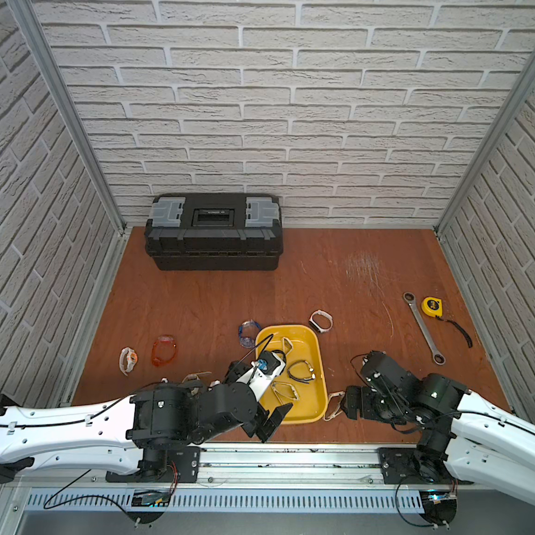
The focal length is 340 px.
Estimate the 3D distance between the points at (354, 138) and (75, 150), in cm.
82.3
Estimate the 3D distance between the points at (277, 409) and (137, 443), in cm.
23.2
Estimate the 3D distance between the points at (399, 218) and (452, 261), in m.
0.238
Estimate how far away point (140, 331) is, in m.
0.968
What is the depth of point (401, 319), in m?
1.001
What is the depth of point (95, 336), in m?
0.958
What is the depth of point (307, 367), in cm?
86.9
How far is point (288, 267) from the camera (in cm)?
112.1
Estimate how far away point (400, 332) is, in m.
0.970
